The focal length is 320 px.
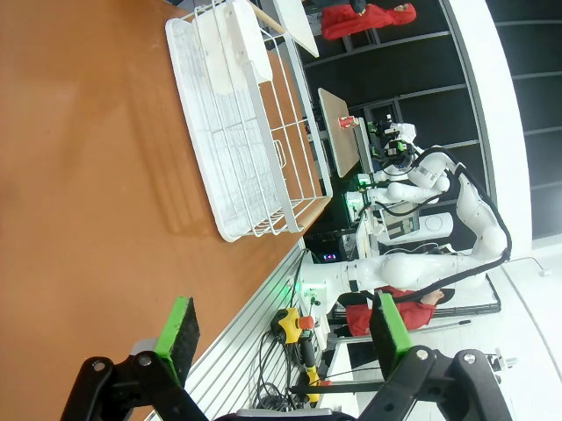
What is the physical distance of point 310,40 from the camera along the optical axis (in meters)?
1.429

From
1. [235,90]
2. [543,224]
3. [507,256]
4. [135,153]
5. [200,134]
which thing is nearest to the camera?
[135,153]

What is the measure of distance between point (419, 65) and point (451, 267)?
4.253 metres

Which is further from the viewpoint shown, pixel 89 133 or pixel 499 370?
pixel 499 370

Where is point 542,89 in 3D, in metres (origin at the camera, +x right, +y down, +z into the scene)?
(3.814, -1.833, 3.224)

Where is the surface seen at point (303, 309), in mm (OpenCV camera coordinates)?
(76, 311, 1023)

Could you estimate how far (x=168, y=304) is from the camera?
0.395 m

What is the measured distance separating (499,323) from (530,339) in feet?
1.591

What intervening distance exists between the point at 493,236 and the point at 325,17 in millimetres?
3050

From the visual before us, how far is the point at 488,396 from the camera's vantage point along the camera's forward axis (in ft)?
0.272

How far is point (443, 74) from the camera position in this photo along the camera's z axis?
391.6 cm

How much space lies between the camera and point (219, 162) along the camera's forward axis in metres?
0.569

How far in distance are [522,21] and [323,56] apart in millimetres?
3345

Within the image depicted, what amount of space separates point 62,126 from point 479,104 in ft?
14.863

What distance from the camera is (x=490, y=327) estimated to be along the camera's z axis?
2.901 metres

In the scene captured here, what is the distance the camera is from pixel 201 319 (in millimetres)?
450

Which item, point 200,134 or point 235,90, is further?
point 200,134

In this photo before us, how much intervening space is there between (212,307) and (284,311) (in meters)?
0.436

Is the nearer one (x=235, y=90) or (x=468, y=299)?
(x=235, y=90)

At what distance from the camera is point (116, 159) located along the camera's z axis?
35.4 centimetres

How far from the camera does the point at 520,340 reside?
8.244 ft

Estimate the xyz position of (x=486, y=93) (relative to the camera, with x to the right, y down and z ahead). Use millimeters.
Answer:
(2700, -1606, 3353)

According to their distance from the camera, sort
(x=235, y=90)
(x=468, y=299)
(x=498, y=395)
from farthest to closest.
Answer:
(x=468, y=299), (x=235, y=90), (x=498, y=395)
